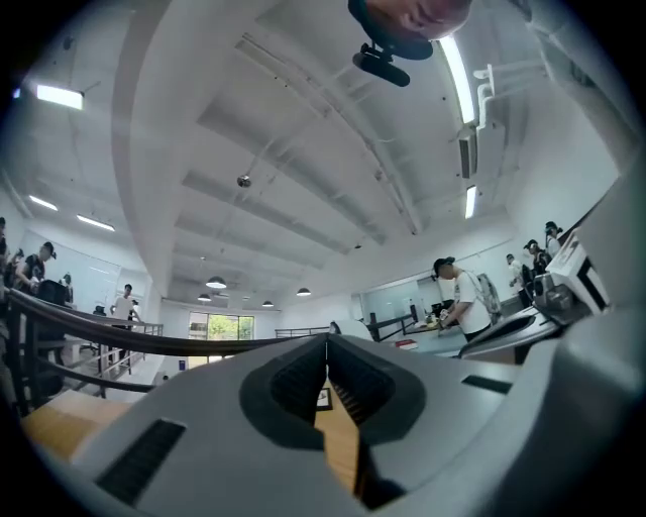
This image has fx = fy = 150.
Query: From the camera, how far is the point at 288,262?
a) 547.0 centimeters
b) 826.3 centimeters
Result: a
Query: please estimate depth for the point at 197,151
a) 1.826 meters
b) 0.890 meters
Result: a
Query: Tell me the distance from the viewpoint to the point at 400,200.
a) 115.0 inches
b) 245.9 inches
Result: a
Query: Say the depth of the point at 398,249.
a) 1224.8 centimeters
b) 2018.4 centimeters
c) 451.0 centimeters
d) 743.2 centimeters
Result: c
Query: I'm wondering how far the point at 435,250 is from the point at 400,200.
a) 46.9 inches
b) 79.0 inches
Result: b
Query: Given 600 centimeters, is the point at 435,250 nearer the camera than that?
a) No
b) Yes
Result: b
